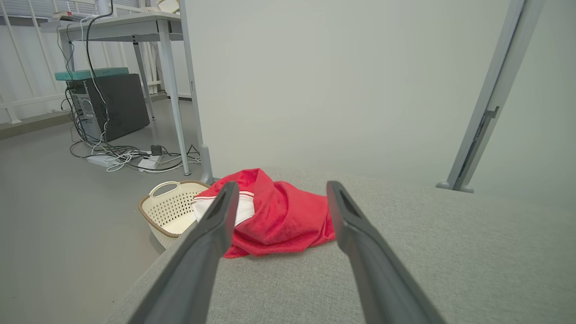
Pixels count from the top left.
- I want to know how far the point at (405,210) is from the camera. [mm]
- 376 mm
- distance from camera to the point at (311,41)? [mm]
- 698 mm
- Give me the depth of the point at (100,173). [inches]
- 50.2 in
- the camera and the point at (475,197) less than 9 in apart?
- No
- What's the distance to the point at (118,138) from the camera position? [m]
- 1.848 m
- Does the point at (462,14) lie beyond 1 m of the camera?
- No
